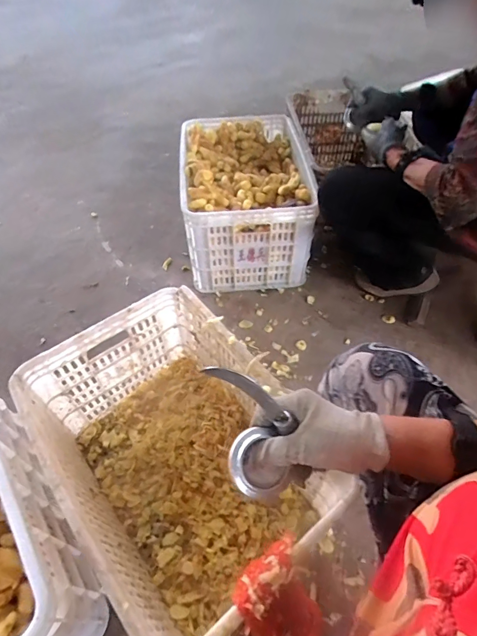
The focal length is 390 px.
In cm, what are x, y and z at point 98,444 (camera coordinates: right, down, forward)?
(-32.1, 29.0, 89.3)

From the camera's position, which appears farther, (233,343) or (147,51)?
(147,51)

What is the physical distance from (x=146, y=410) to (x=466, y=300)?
0.822 m

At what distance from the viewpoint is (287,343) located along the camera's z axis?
41.16 inches

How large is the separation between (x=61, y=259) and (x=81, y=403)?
602 millimetres

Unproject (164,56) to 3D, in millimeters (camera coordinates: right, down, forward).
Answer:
(-291, -1032, 1536)

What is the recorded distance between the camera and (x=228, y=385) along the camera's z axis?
2.827ft

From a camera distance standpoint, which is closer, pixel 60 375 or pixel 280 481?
pixel 280 481

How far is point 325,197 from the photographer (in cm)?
90.1

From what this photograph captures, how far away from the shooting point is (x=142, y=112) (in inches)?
53.88

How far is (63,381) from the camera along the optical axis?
0.764 m

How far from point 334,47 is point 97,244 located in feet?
3.293

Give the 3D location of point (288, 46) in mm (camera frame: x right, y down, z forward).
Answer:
(169, -923, 1321)

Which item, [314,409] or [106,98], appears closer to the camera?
[314,409]

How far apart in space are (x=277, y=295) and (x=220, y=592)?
71.1cm

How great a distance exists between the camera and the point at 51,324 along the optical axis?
1.046m

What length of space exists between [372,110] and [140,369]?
0.824 m

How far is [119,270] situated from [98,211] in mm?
277

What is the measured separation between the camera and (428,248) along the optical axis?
36.30 inches

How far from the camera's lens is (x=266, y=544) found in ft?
2.508

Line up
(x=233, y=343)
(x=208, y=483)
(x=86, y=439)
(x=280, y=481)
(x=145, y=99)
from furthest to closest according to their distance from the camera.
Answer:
(x=145, y=99), (x=86, y=439), (x=208, y=483), (x=233, y=343), (x=280, y=481)

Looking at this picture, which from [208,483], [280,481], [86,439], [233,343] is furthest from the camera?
[86,439]

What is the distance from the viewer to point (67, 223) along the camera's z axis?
51.92 inches
